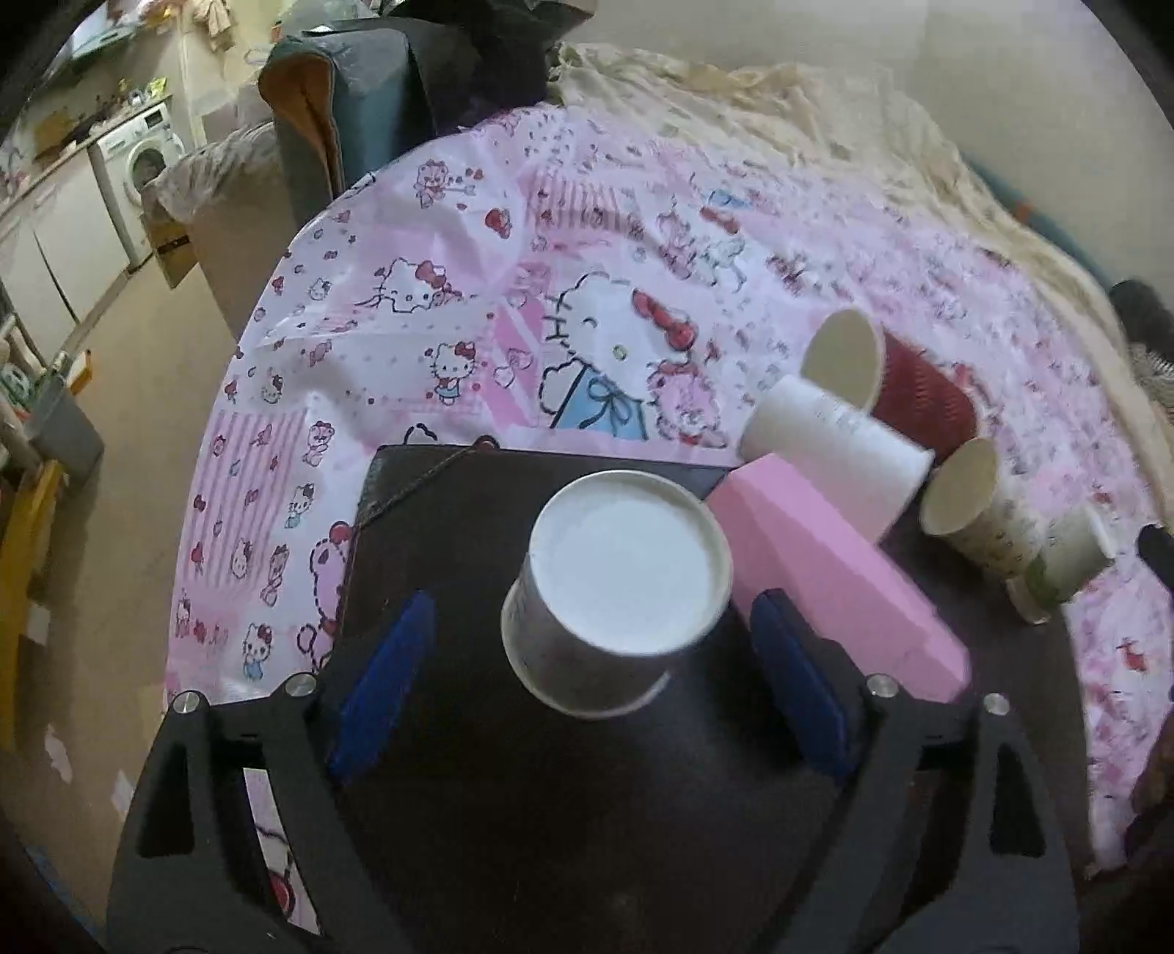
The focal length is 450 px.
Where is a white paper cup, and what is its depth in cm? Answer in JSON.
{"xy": [621, 595], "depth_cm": 10.6}
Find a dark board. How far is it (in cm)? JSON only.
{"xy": [456, 514], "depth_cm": 19.0}
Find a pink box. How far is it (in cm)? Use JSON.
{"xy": [830, 573], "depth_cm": 13.4}
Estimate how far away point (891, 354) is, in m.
0.197
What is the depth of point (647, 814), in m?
0.130
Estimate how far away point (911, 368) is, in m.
0.203
